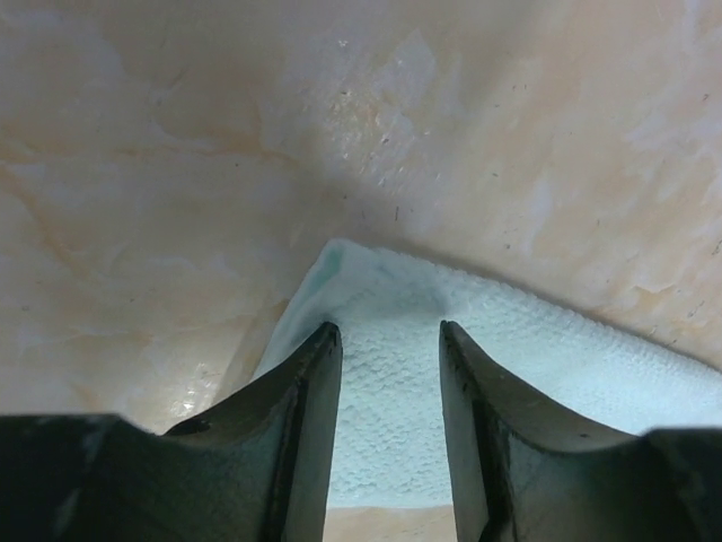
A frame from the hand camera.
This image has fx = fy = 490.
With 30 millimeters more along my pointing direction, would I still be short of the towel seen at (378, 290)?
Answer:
No.
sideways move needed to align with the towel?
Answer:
Left: 3 millimeters.
